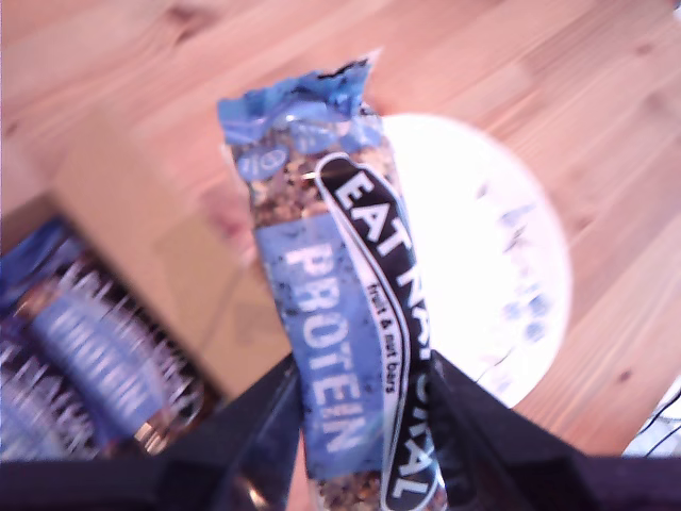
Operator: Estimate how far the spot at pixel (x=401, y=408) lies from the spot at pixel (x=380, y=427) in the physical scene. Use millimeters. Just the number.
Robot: 7
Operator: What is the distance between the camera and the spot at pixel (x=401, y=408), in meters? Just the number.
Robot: 0.114
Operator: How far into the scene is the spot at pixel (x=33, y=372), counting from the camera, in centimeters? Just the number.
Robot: 20.9
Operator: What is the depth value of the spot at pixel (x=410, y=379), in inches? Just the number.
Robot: 4.5
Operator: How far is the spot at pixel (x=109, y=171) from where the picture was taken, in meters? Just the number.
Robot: 0.183
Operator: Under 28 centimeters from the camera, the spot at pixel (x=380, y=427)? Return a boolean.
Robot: true
